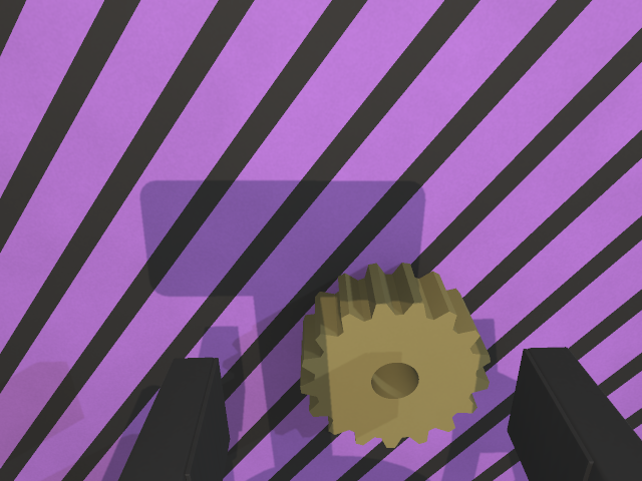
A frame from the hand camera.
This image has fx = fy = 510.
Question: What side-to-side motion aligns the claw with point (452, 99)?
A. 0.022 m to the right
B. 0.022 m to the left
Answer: A.

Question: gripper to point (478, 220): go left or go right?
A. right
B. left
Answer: A.

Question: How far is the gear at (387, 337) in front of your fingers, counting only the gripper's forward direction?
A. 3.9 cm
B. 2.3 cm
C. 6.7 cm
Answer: B.

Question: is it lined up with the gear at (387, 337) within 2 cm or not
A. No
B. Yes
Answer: B.

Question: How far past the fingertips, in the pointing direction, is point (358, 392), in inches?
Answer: 0.9 in

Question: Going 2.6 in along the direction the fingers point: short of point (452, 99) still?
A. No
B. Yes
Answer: A.

